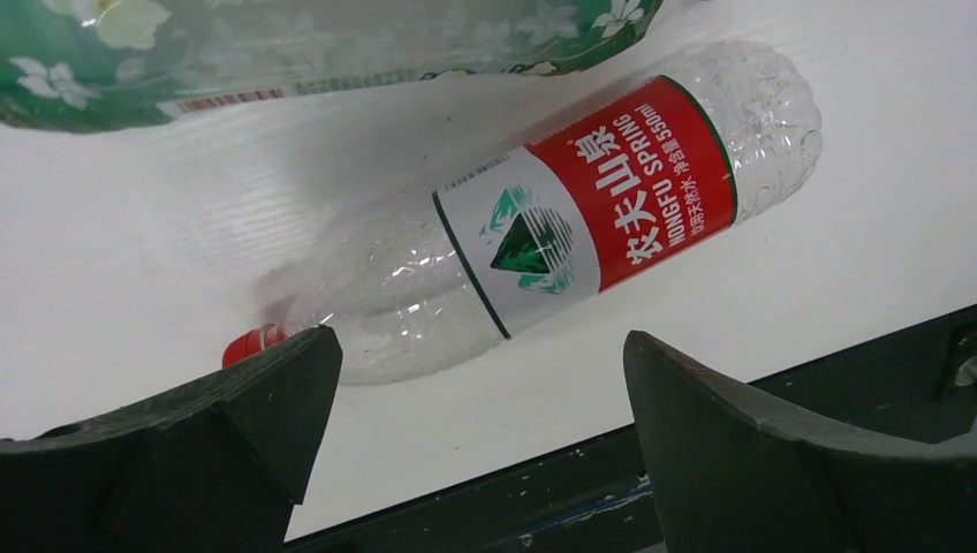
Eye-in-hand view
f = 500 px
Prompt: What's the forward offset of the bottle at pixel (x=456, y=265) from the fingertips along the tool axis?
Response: 0.027 metres

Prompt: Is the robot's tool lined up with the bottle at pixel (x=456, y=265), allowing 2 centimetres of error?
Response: yes

